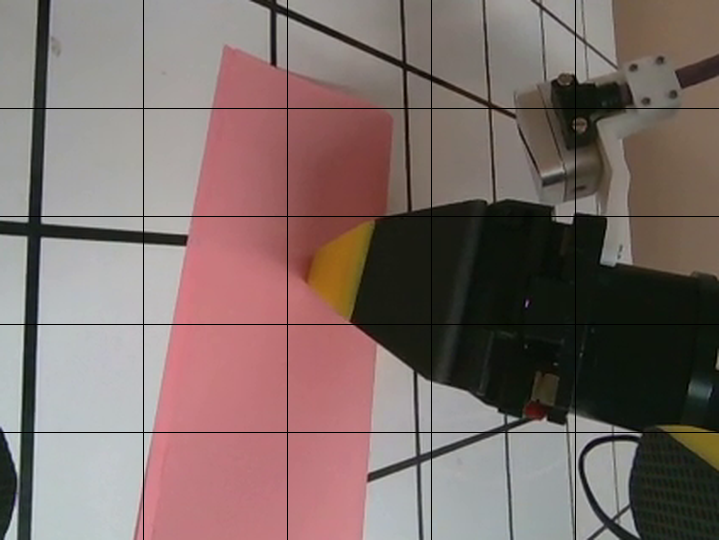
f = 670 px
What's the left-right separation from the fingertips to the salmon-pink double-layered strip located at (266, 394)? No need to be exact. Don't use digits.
left two centimetres
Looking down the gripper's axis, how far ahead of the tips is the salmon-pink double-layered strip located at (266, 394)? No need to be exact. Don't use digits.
thirteen centimetres
